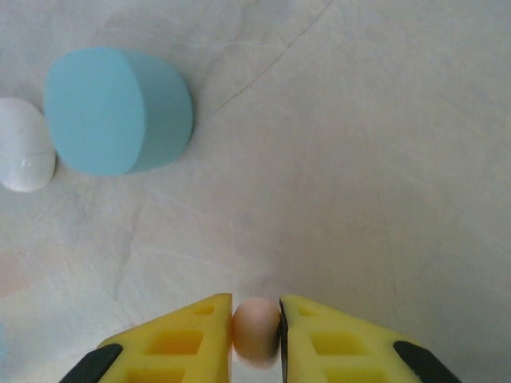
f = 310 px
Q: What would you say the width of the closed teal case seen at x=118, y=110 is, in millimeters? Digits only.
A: 37
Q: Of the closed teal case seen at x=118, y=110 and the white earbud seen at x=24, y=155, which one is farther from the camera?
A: white earbud
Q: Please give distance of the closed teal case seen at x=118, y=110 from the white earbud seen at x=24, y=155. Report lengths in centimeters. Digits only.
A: 9.5
